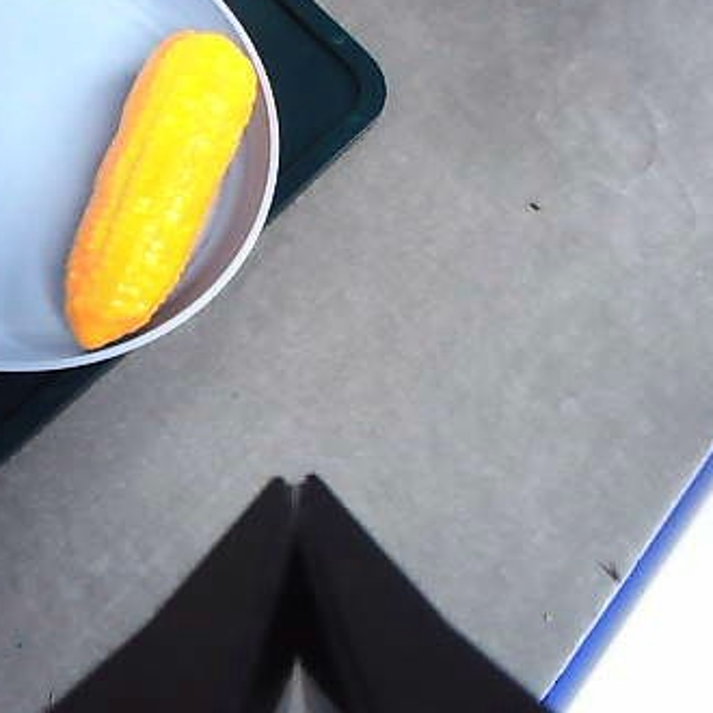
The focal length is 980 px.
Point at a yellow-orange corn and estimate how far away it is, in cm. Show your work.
Position in the image: (186, 109)
Edges: (90, 349), (218, 34)
Size in pixels = sqrt((218 - 90)^2 + (349 - 34)^2) = 340 px
Actual size ≈ 13.3 cm
Distance = focal length * actual size / size in pixels = 980 * 13.3 / 340 = 38.3 cm
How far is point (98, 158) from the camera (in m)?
0.41
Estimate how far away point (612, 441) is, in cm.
42.8
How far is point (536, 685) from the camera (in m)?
0.39
